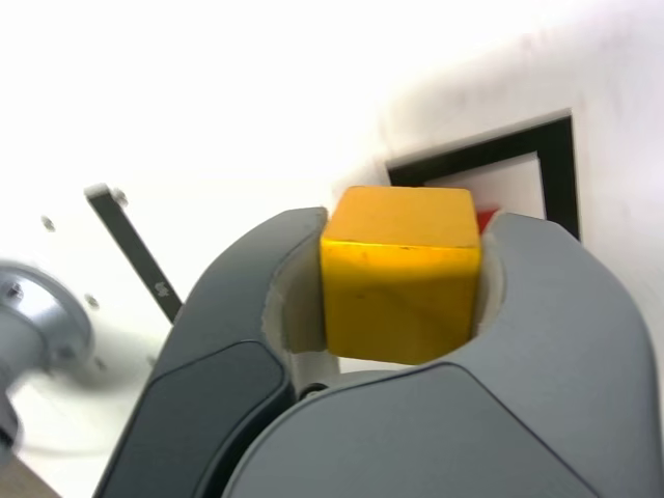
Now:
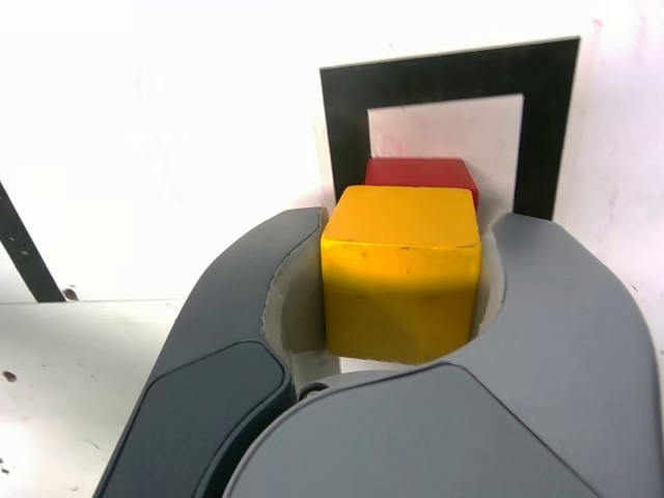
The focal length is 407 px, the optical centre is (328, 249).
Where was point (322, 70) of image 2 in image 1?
[386, 169]
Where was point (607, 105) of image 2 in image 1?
[603, 153]
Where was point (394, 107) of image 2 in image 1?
[443, 183]
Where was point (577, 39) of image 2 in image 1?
[569, 116]
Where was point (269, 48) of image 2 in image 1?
[347, 162]
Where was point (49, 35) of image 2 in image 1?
[196, 181]
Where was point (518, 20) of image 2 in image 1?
[522, 112]
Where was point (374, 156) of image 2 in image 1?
hidden
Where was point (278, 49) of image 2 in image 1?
[354, 161]
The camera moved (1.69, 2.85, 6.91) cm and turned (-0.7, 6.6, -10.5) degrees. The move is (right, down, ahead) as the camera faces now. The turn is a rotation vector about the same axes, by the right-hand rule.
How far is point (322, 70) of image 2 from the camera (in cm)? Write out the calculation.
Match in image 1: (386, 169)
Lens distortion: small
Corrected for the turn = (386, 169) rotated by (0.7, -6.6, 10.5) degrees = (353, 172)
Parallax in y = 172 − 70 = 102 px
Pixels from centre = 172 − 249 = -77 px
Depth = (focal length × move down − pixels from centre × move ahead) ÷ parallax = (407 × 2.85 − (-77) × 6.91) ÷ 102 = (1159.95 − (-532.07)) ÷ 102 = 1692.02 ÷ 102 = 16.6 cm
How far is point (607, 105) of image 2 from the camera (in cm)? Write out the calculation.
Match in image 1: (603, 153)
Lens distortion: small
Corrected for the turn = (603, 153) rotated by (0.7, -6.6, 10.5) degrees = (552, 199)
Parallax in y = 199 − 105 = 94 px
Pixels from centre = 199 − 249 = -50 px
Depth = (focal length × move down − pixels from centre × move ahead) ÷ parallax = (407 × 2.85 − (-50) × 6.91) ÷ 94 = (1159.95 − (-345.5)) ÷ 94 = 1505.45 ÷ 94 = 16.0 cm
